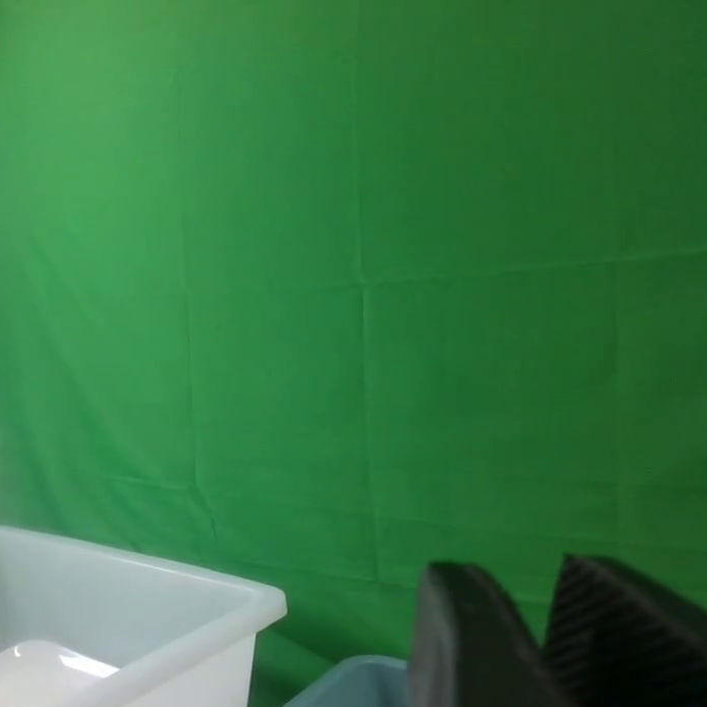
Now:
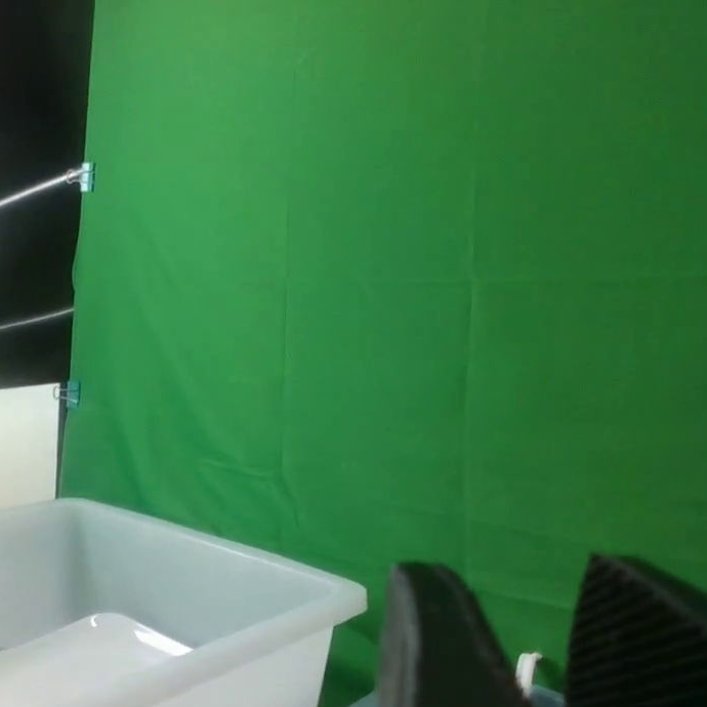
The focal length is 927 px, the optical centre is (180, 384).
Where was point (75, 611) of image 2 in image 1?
out of view
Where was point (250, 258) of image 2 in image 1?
[150, 273]
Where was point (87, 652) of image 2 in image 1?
[14, 682]
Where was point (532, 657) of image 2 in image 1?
hidden
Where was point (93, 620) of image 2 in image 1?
[17, 650]
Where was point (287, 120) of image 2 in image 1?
[175, 134]
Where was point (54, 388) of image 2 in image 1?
out of view
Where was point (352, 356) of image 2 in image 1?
[256, 363]
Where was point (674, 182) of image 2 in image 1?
[544, 178]
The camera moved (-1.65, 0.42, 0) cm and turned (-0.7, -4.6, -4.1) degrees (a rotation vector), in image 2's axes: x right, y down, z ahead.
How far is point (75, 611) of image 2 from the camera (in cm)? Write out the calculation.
Same point in image 1: out of view, so can't triangulate
Depth ~ 103.1 cm
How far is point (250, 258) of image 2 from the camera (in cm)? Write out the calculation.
Same point in image 1: (150, 273)
Lens distortion: small
Without the rotation = (150, 273) rotated by (0.7, 4.6, 4.1) degrees = (233, 262)
Disparity in x = 233 - 250 = -17 px
Pixels from centre = 233 - 180 = 53 px
Depth = (focal length * move right - pixels from centre * move ahead) / disparity = (927 * (-1.65) - 53 * 0) / (-17) = (-1529.55 - 0) / (-17) = -1529.55 / (-17) = 90.0 cm
